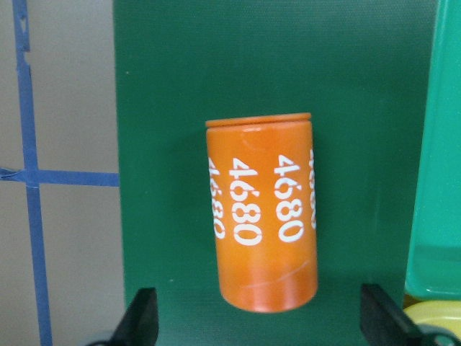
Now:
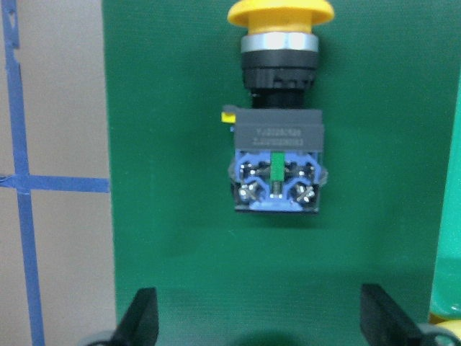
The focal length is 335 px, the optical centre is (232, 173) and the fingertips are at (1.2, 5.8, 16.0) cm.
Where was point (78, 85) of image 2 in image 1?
[86, 85]
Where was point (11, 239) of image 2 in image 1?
[20, 231]
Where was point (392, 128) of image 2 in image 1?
[371, 121]
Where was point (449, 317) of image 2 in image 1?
[425, 298]
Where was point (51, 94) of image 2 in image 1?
[61, 94]
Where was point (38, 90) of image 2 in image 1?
[48, 90]
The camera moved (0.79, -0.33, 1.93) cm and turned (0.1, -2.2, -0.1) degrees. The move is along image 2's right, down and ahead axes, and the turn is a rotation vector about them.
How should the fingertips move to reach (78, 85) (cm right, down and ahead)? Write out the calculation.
Match in image 1: (86, 85)
Lens distortion: small
Without the rotation = (86, 85) rotated by (-0.1, 2.2, 0.1) degrees = (101, 87)
Disparity in x = 101 − 78 = 23 px
Pixels from centre = 101 − 232 = -131 px
Depth = (focal length × move right − pixels from centre × move ahead) / disparity = (335 × 0.79 − (-131) × 1.93) / 23 = (264.65 − (-252.83)) / 23 = 517.48 / 23 = 22.5 cm
Right of the camera = (x − centre x) × depth / focal length = (78 − 232) × 22.5 / 335 = -10.3 cm
Down from the camera = (y − centre y) × depth / focal length = (85 − 173) × 22.5 / 335 = -5.9 cm
From the fingertips = (right, down, depth) − fingertips = (-10.3, -5.9, 22.5) − (1.2, 5.8, 16.0) = (-11.5, -11.7, 6.5) cm
Would the fingertips close on that exact spot? no
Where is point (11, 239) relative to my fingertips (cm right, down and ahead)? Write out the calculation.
Match in image 1: (20, 231)
Lens distortion: small
Without the rotation = (20, 231) rotated by (-0.1, 2.2, 0.1) degrees = (37, 230)
Disparity in x = 37 − 11 = 26 px
Pixels from centre = 37 − 232 = -195 px
Depth = (focal length × move right − pixels from centre × move ahead) / disparity = (335 × 0.79 − (-195) × 1.93) / 26 = (264.65 − (-376.35)) / 26 = 641 / 26 = 24.7 cm
Right of the camera = (x − centre x) × depth / focal length = (11 − 232) × 24.7 / 335 = -16.3 cm
Down from the camera = (y − centre y) × depth / focal length = (239 − 173) × 24.7 / 335 = 4.9 cm
From the fingertips = (right, down, depth) − fingertips = (-16.3, 4.9, 24.7) − (1.2, 5.8, 16.0) = (-17.5, -0.9, 8.7) cm
Would the fingertips close on that exact spot? no
